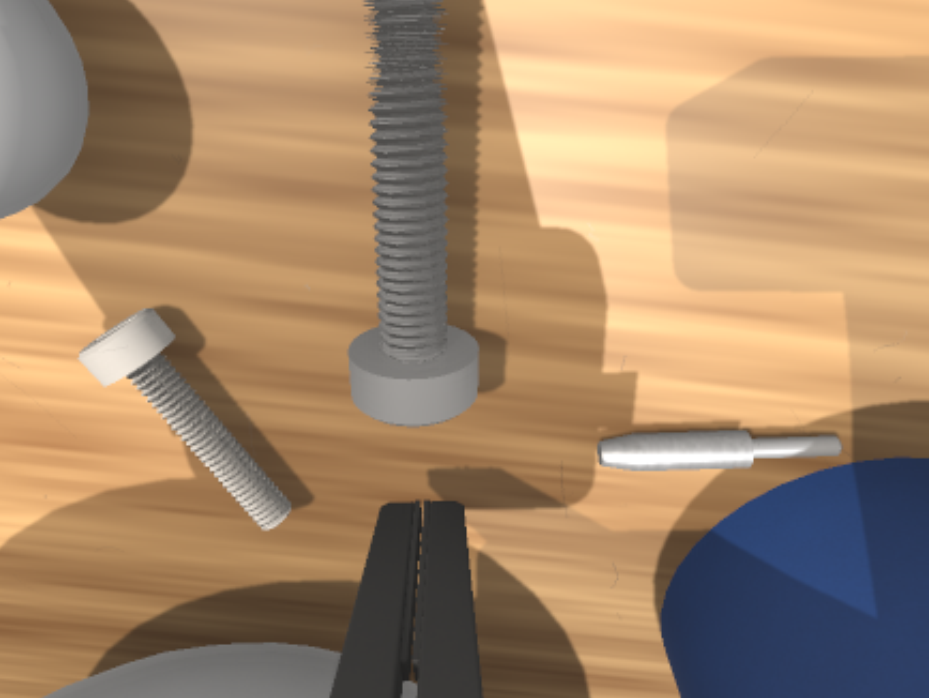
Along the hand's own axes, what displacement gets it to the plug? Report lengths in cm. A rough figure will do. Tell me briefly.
Move the gripper 6 cm right, 1 cm up and 1 cm forward.
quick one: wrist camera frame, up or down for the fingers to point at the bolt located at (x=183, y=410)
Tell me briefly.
Go up.
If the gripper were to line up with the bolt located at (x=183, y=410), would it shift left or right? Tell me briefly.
Easy: left.
